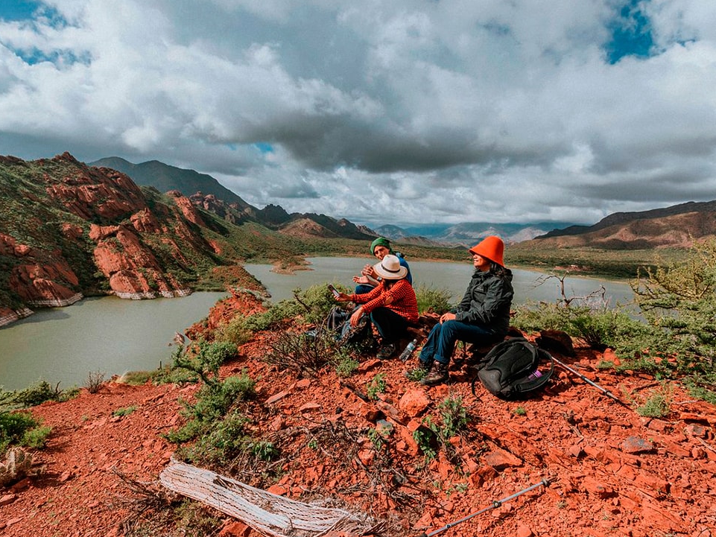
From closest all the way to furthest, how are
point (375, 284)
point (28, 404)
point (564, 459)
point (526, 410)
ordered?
1. point (564, 459)
2. point (526, 410)
3. point (375, 284)
4. point (28, 404)

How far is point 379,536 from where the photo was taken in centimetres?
189

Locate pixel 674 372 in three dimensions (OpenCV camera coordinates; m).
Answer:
(3.14, 1.05, 3.44)

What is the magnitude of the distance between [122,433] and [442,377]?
3859 millimetres

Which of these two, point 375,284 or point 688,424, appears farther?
point 375,284

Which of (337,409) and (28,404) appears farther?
(28,404)

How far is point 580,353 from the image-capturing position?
165 inches

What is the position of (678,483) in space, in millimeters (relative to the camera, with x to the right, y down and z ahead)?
(2117, 1449, 2290)

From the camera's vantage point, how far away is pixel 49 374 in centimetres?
1084

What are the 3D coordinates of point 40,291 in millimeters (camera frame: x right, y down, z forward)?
(-23469, 1749, 20683)

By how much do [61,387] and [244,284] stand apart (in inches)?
951

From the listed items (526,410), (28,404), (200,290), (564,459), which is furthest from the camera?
(200,290)

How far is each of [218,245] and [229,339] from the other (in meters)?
53.2

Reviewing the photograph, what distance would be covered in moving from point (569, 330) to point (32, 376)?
55.4 feet

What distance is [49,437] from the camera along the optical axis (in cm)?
357

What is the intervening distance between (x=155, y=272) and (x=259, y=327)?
29.9m

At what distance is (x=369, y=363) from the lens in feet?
13.4

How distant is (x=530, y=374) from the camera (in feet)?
11.1

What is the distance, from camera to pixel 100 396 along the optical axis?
505cm

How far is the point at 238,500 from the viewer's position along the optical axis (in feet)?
7.32

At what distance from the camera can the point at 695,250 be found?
925cm

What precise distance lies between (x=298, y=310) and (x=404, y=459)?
4172mm

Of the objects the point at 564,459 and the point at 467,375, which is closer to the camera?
the point at 564,459
